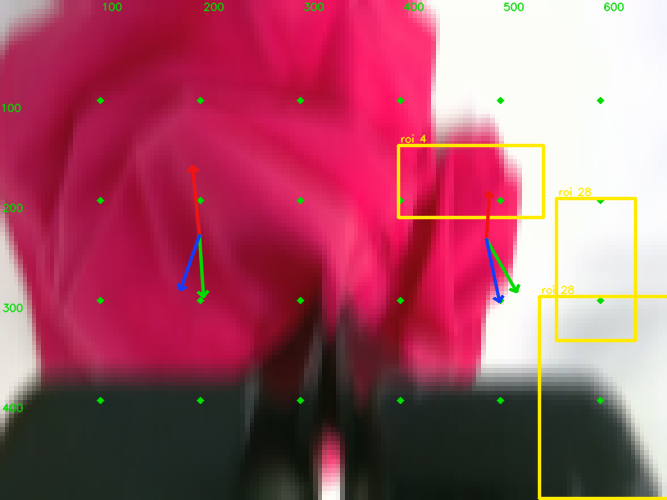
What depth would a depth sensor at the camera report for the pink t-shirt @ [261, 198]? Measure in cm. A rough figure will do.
14cm.
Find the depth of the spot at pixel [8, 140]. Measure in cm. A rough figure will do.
17cm.
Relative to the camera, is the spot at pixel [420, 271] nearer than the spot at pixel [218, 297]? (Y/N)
N.
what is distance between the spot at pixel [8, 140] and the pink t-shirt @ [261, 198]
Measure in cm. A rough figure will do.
12cm.
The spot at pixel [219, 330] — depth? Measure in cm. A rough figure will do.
17cm.
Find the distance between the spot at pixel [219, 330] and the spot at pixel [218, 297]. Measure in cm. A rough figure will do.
2cm.
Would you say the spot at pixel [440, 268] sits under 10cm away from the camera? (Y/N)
N.
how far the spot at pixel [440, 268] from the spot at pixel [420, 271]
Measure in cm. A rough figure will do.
1cm.
